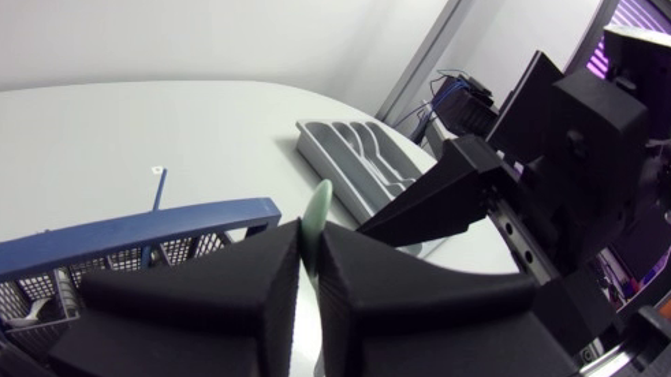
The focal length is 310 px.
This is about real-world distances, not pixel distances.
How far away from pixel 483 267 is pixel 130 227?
73.5cm

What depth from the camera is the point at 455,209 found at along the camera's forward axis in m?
0.153

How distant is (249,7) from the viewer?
61.2 centimetres

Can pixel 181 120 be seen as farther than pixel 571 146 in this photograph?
Yes

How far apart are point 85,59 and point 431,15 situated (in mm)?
1280

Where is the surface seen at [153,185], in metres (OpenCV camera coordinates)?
(-0.262, 0.002, 0.394)

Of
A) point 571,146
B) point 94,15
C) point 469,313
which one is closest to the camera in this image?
point 469,313

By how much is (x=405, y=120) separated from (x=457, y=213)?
4.827 ft

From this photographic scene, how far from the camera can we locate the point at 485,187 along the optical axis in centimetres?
15.0

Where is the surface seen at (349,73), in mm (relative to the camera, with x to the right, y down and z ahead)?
(55, -420, 1076)

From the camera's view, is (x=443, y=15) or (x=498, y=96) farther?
(x=498, y=96)

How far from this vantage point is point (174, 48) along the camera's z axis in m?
0.560

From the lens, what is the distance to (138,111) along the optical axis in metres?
0.475

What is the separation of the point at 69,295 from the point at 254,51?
2.358 ft

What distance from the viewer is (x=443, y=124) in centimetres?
136.7

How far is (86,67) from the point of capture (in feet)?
1.413

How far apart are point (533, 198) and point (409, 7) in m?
1.137

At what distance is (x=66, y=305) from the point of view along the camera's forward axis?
15.6cm

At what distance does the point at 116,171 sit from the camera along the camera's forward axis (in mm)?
371

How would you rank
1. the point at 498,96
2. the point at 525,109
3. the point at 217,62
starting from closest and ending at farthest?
the point at 217,62 → the point at 525,109 → the point at 498,96

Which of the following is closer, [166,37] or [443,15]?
[166,37]

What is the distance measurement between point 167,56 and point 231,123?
22.2cm

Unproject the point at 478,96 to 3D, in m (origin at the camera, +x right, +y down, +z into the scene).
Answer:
(0.674, -0.404, 1.281)
